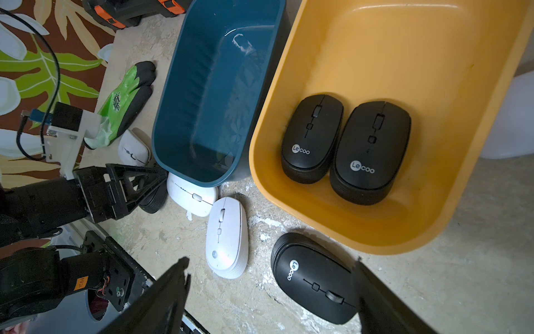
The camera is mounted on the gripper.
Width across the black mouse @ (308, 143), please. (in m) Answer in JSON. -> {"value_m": 0.06}
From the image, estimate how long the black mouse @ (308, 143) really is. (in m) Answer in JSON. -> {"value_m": 0.10}
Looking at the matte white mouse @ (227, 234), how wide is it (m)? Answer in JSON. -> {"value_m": 0.06}
